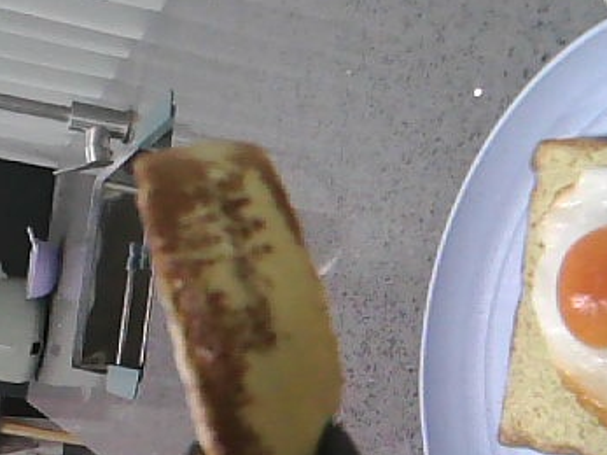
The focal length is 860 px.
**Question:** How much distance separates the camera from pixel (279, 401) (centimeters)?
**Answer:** I'd estimate 9.6 centimeters.

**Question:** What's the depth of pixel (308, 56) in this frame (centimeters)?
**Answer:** 62.7 centimeters.

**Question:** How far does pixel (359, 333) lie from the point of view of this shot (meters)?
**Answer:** 0.470 meters or so.

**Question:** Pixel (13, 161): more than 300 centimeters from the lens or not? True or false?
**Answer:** False.

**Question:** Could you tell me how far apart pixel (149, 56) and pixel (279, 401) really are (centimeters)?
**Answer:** Roughly 113.3 centimeters in a straight line.

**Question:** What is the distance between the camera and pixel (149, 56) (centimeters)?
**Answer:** Somewhere near 118.1 centimeters.

